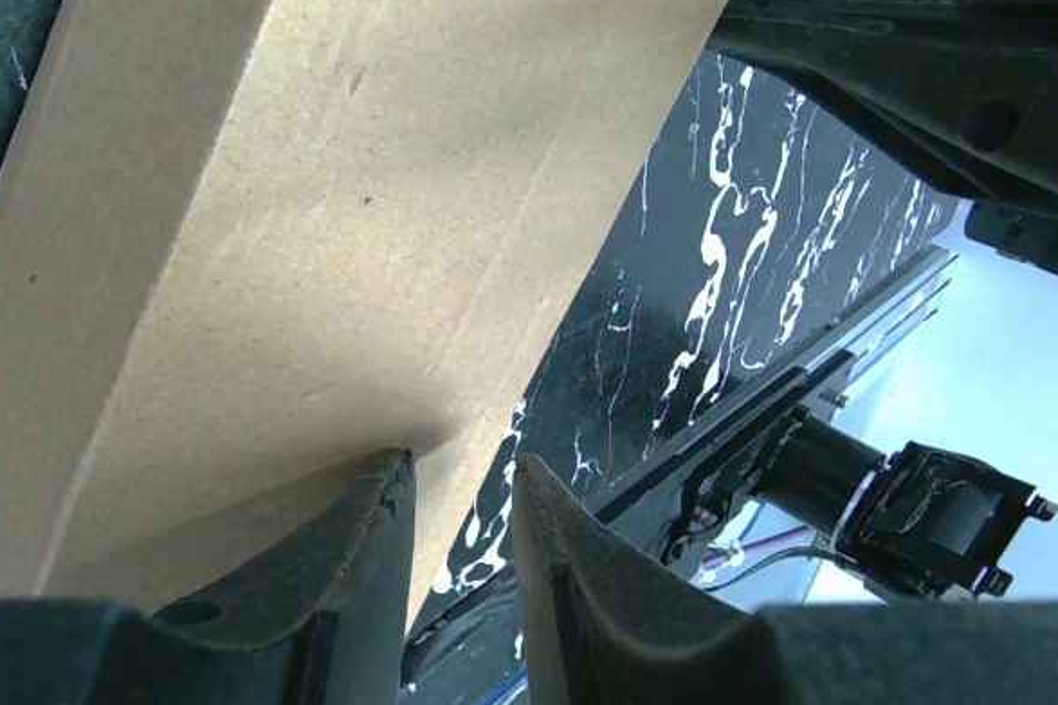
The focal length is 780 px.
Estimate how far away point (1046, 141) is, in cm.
11.5
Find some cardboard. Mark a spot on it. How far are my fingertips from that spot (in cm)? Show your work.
Where the fingertips would meet: at (458, 464), depth ≈ 14.9 cm
Cardboard: at (343, 116), depth ≈ 10.0 cm
Forward = object depth - fingertip depth = 10.0 - 14.9 = -4.9 cm
Right of the fingertips ≈ -1.4 cm
Down from the fingertips ≈ -5.0 cm
Distance = √(forward² + right² + down²) = √((-4.9)² + (-1.4)² + (-5.0)²) = 7.1 cm
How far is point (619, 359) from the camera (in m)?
0.305
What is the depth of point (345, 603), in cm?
7.7
